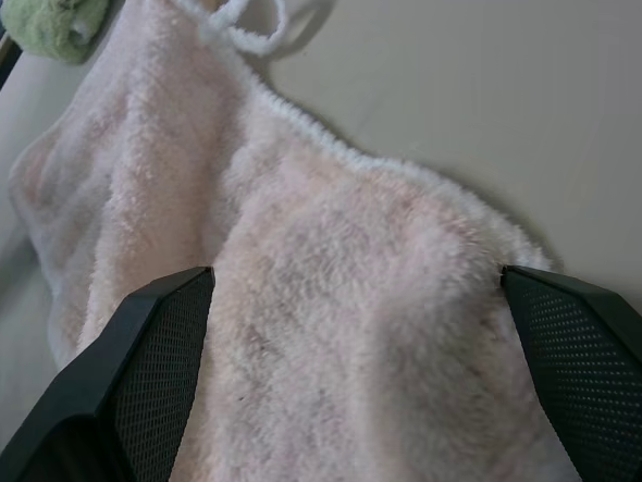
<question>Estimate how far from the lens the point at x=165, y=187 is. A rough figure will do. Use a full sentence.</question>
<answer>Looking through the camera, the point at x=165, y=187 is about 16 centimetres away.</answer>
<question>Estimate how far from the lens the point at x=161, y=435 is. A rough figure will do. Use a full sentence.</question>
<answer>Looking through the camera, the point at x=161, y=435 is about 7 centimetres away.</answer>
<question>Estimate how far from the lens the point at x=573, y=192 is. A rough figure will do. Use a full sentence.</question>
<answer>Looking through the camera, the point at x=573, y=192 is about 11 centimetres away.</answer>
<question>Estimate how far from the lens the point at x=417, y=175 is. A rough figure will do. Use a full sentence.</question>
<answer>Looking through the camera, the point at x=417, y=175 is about 13 centimetres away.</answer>
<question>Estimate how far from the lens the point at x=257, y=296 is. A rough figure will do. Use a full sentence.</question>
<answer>Looking through the camera, the point at x=257, y=296 is about 14 centimetres away.</answer>
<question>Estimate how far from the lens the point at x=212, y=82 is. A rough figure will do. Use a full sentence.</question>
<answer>Looking through the camera, the point at x=212, y=82 is about 19 centimetres away.</answer>
